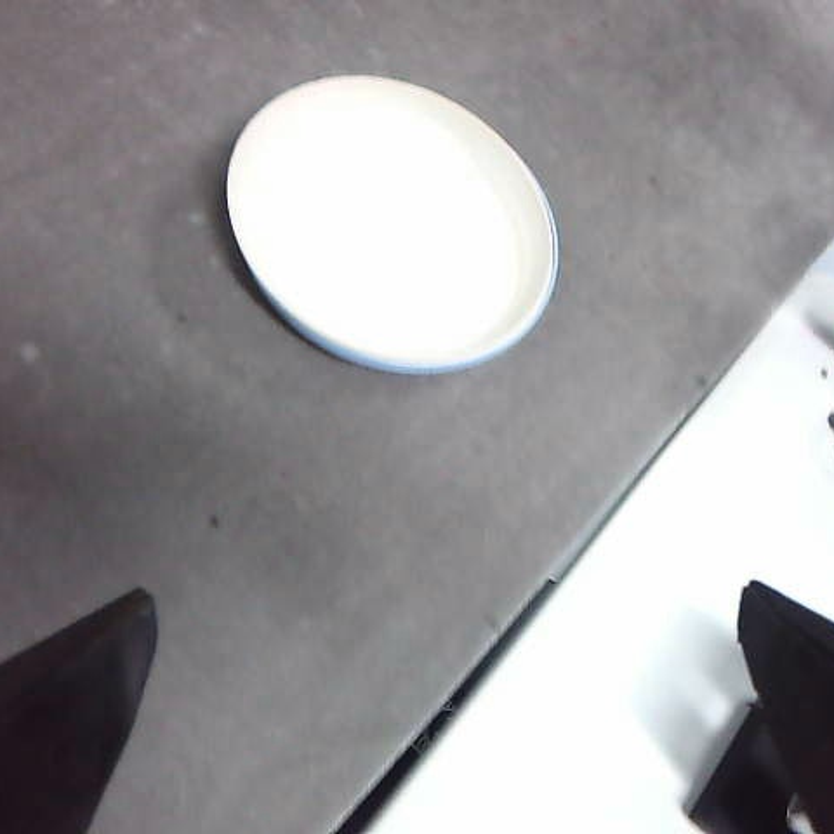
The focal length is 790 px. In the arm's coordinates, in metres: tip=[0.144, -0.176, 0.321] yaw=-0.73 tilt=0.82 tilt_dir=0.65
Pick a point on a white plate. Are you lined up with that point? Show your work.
White plate: pixel (393, 226)
Spot straight below the gripper: (334, 738)
Error right in the picture ≈ 0.018 m
Error up in the picture ≈ 0.304 m
Picture right, in the arm's axes = (cos(yaw), sin(yaw)) = (cos(-0.73), sin(-0.73)) = (0.745, -0.667)
Picture up, in the arm's axes = (-sin(yaw), cos(yaw)) = (0.667, 0.745)
Move = error right · picture right + error up · picture up = 0.018 · (0.745, -0.667) + 0.304 · (0.667, 0.745) = (0.216, 0.214) m
New position = tip + move = (0.144, -0.176) + (0.216, 0.214) = (0.360, 0.038) m
Length of the move = √(0.216² + 0.214²) = 0.304 m
Lined up (within 0.02 m)? 0.304 ≥ 0.02, so no
